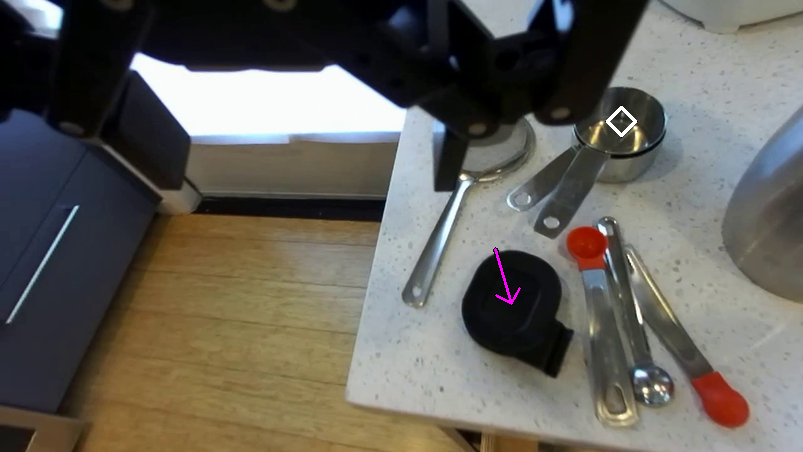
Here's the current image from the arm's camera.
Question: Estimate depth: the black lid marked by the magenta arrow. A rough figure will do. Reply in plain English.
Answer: Approximately 273mm.

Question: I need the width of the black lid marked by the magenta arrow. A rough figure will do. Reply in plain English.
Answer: Maybe 58mm.

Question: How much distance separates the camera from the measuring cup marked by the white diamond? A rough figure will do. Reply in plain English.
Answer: That's 302mm.

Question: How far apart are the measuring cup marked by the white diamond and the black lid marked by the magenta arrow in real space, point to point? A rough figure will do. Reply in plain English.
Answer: Somewhere around 141mm.

